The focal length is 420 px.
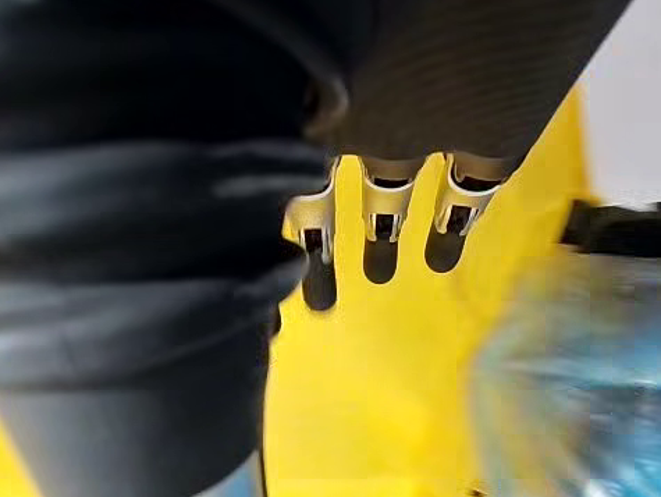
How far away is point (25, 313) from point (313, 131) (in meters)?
0.043

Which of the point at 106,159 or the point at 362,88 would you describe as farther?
the point at 362,88

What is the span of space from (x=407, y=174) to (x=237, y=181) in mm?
67

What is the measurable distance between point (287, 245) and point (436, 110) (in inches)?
1.36

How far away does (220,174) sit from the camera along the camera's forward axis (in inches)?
2.02

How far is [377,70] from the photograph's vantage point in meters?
0.063

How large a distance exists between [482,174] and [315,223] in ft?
0.178

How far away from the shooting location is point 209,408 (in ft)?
0.183

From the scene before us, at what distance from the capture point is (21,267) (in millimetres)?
46

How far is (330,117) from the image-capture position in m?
0.065

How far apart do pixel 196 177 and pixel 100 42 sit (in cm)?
1.4

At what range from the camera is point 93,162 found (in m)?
0.043

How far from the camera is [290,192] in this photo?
0.062m

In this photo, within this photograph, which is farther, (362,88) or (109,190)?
(362,88)

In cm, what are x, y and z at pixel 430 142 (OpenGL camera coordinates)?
(1.9, 2.0, -8.1)

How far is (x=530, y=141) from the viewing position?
0.283 feet

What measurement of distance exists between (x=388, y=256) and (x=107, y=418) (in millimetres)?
141

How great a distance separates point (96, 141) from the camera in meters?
0.043

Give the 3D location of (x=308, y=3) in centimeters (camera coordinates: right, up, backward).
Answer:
(-0.2, 2.6, -4.9)

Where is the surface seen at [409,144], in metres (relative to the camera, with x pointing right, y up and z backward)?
(0.015, 0.020, -0.081)
